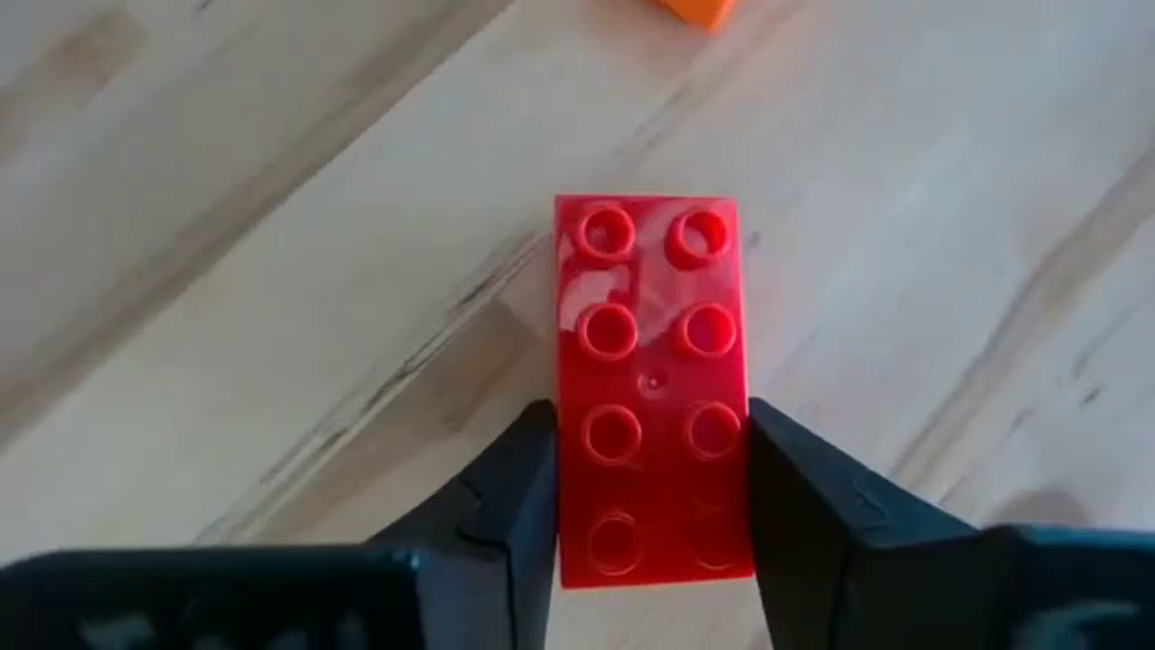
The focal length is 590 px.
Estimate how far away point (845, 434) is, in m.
0.115
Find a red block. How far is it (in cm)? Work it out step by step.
Pixel: (652, 351)
Edges: (650, 198), (656, 582)
Size in the image = √((656 - 650)² + (582 - 198)²) = 384 px
True size ≈ 5.9 cm
Depth = focal length × true size / size in the image = 590 × 5.9 / 384 = 9.1 cm
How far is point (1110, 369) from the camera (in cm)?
11.9
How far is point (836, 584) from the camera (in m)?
0.064
